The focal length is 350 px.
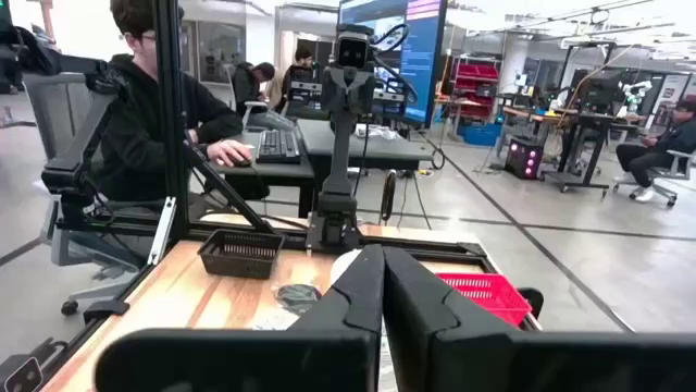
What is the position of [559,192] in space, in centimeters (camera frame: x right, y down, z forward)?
(266.7, -6.3, 442.3)

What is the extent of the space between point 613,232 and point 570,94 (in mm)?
2093

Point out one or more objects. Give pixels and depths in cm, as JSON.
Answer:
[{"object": "table", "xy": [196, 301], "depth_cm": 63.5}]

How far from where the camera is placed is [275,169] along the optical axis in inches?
47.10

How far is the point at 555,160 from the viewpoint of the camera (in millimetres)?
4966

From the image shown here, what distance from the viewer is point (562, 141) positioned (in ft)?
15.600

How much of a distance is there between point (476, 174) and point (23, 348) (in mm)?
4620

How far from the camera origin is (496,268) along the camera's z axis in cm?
83.0

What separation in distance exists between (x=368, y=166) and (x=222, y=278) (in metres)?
0.693

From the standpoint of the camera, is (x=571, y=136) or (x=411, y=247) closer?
(x=411, y=247)

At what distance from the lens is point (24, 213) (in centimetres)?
251.5

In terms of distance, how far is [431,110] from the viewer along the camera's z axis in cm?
103.0

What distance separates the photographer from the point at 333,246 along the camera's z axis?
2.755 ft

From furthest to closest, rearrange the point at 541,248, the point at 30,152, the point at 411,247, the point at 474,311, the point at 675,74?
the point at 675,74 → the point at 30,152 → the point at 541,248 → the point at 411,247 → the point at 474,311

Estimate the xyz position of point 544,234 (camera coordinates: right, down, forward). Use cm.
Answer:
(179.4, 34.3, 320.9)

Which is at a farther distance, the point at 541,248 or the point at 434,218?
the point at 434,218

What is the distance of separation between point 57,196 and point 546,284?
2696 mm

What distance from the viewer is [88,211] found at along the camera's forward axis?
0.829 meters
